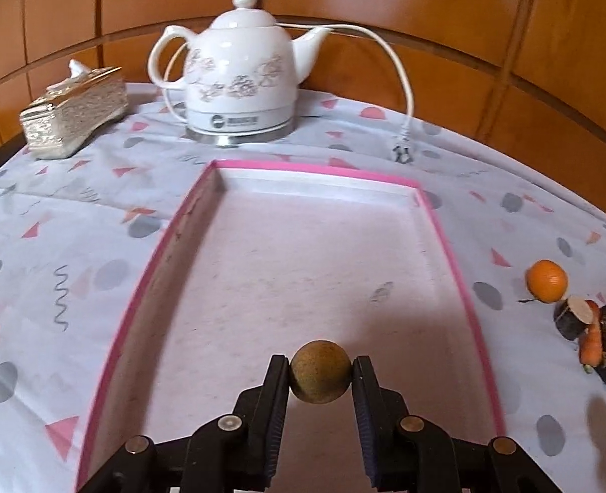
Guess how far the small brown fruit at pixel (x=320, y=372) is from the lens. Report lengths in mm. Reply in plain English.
From where the picture was taken, the small brown fruit at pixel (x=320, y=372) is about 101 millimeters away.
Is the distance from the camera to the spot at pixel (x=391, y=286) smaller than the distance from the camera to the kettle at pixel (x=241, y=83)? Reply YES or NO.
YES
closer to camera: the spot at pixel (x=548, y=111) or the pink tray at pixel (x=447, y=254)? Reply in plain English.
Checking the spot at pixel (x=548, y=111) against the pink tray at pixel (x=447, y=254), the one with less depth is the pink tray at pixel (x=447, y=254).
